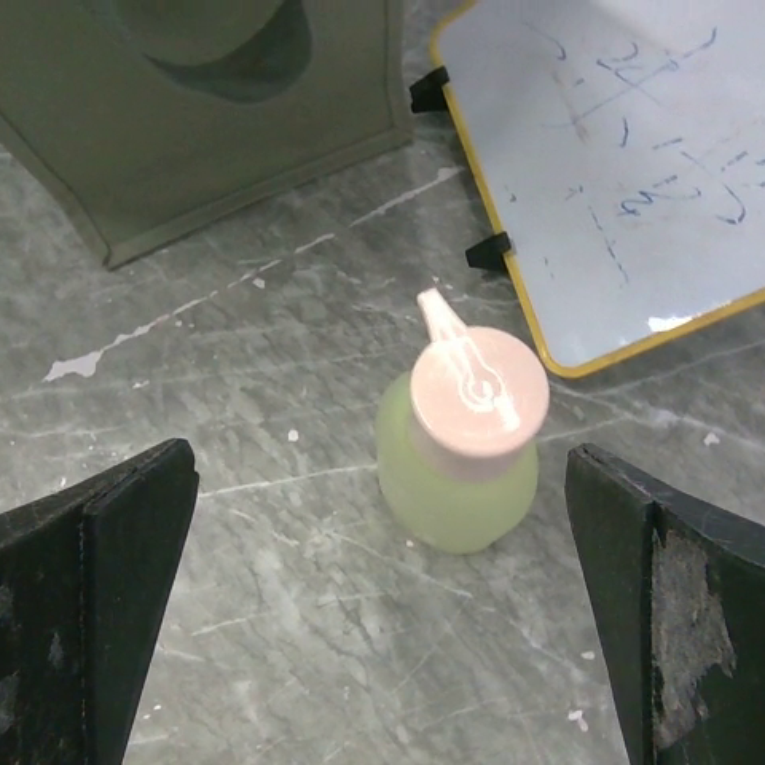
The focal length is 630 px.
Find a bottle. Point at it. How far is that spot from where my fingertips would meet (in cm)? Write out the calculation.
Where the fingertips would meet: pixel (390, 449), depth ~ 14.9 cm
Bottle: pixel (461, 418), depth ~ 21.0 cm
Ahead = object depth - fingertip depth = 21.0 - 14.9 = 6.1 cm
Right of the fingertips ~ 2.2 cm
Down from the fingertips ~ -0.3 cm
Straight-line distance = sqrt(ahead**2 + right**2 + down**2) = sqrt(6.1**2 + 2.2**2 + (-0.3)**2) = 6.5 cm
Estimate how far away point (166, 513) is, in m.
0.129
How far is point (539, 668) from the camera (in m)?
0.350
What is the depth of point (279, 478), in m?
0.384
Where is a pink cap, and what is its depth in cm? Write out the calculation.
Pixel: (478, 383)
Edges: (416, 365), (533, 436)
Size in pixels = sqrt((533 - 416)**2 + (436 - 365)**2) = 137 px
Real size ~ 4.6 cm
Distance = focal length * real size / size in pixels = 630 * 4.6 / 137 = 21.2 cm
